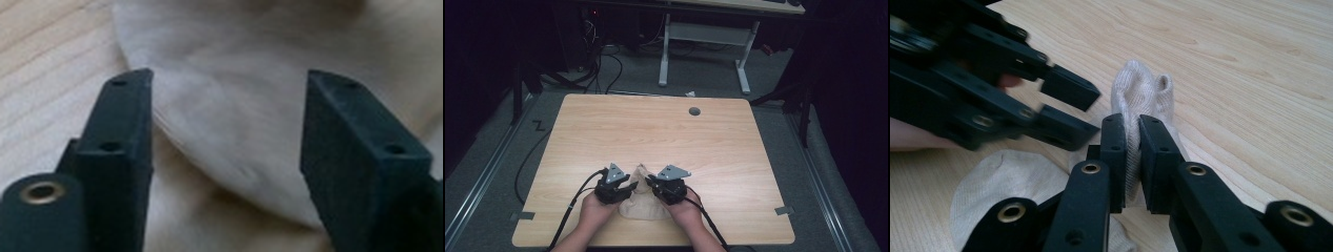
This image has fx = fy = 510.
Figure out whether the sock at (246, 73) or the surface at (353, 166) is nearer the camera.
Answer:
The surface at (353, 166).
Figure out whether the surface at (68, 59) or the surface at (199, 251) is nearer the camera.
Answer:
The surface at (199, 251).
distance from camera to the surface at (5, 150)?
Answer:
About 5.2 inches.
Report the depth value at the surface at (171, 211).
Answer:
About 5.1 inches.
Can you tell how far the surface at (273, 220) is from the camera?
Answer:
About 5.0 inches.
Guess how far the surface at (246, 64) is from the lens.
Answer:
About 5.6 inches.
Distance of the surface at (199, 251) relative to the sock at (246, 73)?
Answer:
About 1.9 inches.
